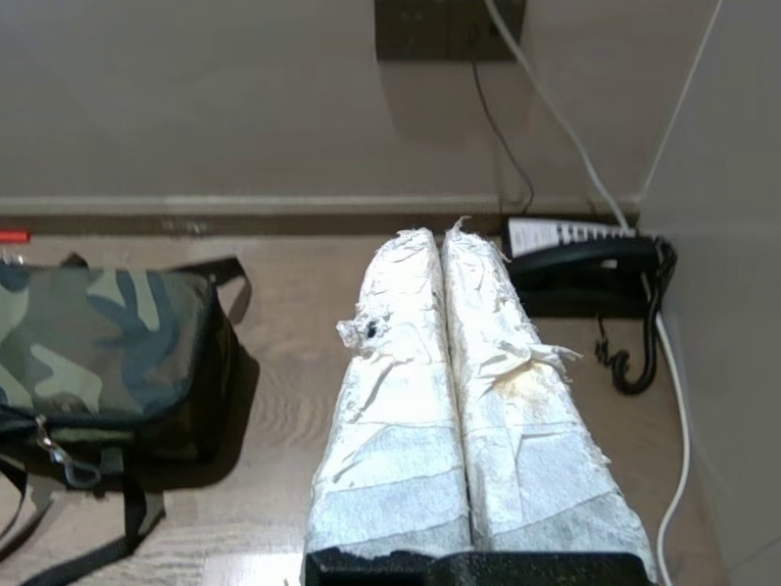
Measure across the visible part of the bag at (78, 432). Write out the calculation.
Physical size ~ 37.6 cm
Edges: (78, 578), (80, 260)
Apparent size = sqrt((80 - 78)**2 + (578 - 260)**2) = 318 px
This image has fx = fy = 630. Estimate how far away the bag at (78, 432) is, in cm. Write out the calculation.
Distance from the camera = focal length * physical size / apparent size = 630 * 37.6 / 318 = 74.5 cm
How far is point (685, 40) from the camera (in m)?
0.758
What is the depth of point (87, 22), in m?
0.751
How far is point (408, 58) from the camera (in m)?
0.779
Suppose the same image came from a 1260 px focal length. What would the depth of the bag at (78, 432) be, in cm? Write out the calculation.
Distance from the camera = focal length * physical size / apparent size = 1260 * 37.6 / 318 = 149.0 cm
